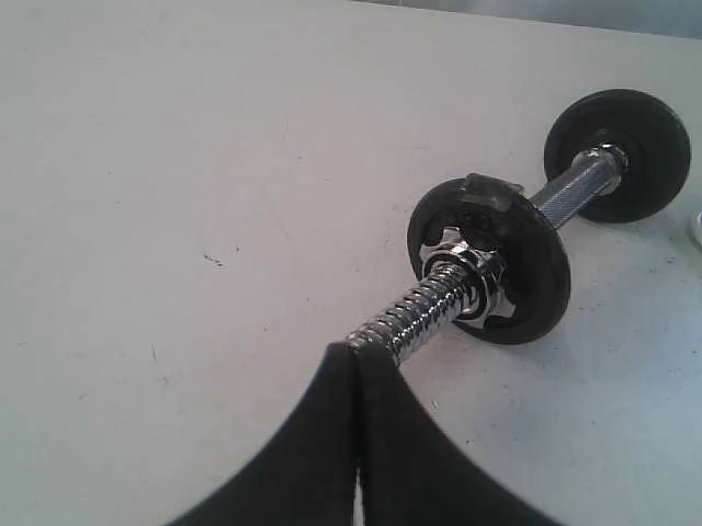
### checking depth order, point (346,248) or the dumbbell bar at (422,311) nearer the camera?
From the camera's viewpoint, the closer of point (346,248) and the dumbbell bar at (422,311) is the dumbbell bar at (422,311).

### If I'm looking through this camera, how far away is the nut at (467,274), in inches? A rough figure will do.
The depth at the nut at (467,274) is 10 in.

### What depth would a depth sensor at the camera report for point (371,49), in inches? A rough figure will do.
Relative to the camera, point (371,49) sits at a depth of 23 in.

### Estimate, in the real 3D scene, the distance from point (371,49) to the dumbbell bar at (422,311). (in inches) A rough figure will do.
The distance separating point (371,49) and the dumbbell bar at (422,311) is roughly 17 in.

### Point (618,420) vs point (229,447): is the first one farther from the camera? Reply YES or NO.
YES

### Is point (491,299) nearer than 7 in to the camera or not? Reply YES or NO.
NO

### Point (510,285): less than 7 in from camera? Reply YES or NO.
NO

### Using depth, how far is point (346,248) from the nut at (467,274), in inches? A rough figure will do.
The segment joining point (346,248) and the nut at (467,274) has a length of 4 in.

